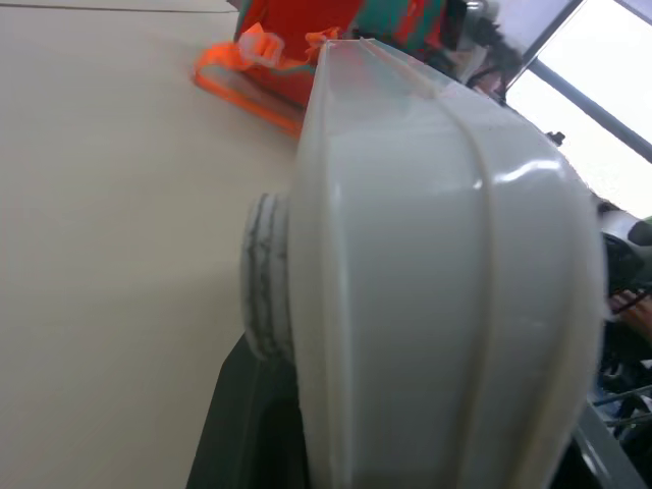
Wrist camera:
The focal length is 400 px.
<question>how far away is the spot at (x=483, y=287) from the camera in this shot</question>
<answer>Close to 5.2 centimetres.</answer>
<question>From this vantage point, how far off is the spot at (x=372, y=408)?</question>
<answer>Depth: 5.3 centimetres.</answer>
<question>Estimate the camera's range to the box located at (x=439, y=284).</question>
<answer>Roughly 5.3 centimetres.</answer>
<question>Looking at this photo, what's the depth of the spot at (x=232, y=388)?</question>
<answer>6.3 centimetres, roughly.</answer>
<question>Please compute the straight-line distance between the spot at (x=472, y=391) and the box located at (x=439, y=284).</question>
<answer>Close to 1.5 centimetres.</answer>
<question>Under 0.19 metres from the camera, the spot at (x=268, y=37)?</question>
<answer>no</answer>
